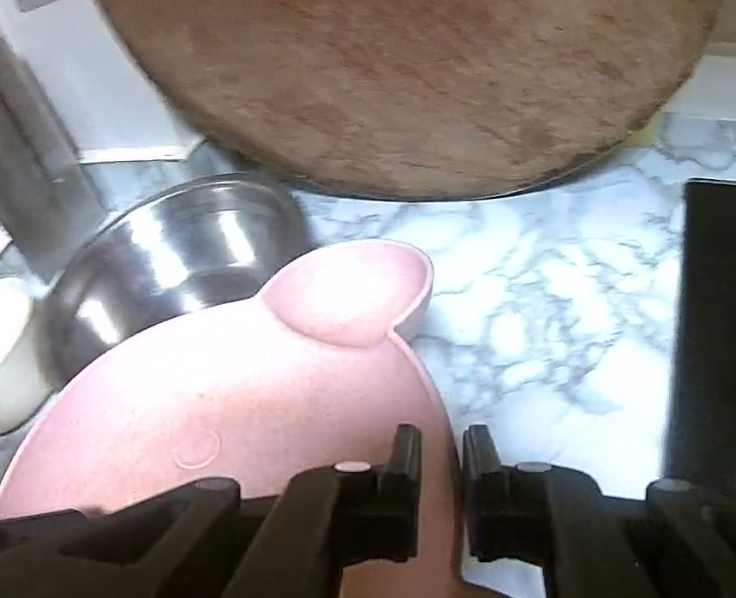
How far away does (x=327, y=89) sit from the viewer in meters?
0.381

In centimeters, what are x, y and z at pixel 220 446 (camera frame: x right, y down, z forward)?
(-4.8, 4.8, 20.0)

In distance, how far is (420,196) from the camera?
0.431 metres

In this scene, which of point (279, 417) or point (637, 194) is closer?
point (279, 417)

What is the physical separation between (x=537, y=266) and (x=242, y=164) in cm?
27.3

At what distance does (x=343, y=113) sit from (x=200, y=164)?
147 mm

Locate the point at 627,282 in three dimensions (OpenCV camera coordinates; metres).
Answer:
(0.147, -0.009, 0.341)

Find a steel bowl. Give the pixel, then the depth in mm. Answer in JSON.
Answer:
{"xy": [170, 254], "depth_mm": 439}

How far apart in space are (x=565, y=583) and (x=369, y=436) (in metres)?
0.119

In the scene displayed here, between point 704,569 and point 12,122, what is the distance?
21.06 inches

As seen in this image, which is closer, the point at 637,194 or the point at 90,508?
the point at 90,508

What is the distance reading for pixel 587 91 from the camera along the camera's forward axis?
33.2cm

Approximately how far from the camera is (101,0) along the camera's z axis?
359 millimetres

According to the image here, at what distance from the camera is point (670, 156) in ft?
1.316

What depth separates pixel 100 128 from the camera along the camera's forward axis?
1.607ft

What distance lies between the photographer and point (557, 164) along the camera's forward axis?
37.8 centimetres

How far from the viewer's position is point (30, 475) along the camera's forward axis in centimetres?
18.8
